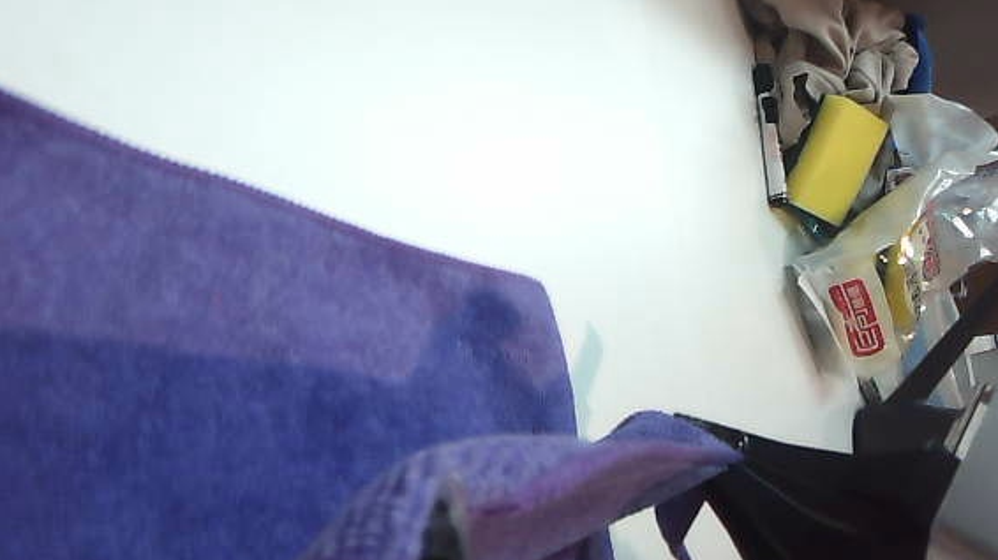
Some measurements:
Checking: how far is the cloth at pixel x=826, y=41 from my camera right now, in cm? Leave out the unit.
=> 72.3
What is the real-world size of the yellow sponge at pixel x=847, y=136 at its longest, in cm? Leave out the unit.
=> 10.0
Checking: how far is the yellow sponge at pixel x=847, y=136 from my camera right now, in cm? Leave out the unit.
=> 70.3
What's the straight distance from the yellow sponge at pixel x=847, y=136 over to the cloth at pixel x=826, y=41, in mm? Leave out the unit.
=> 90
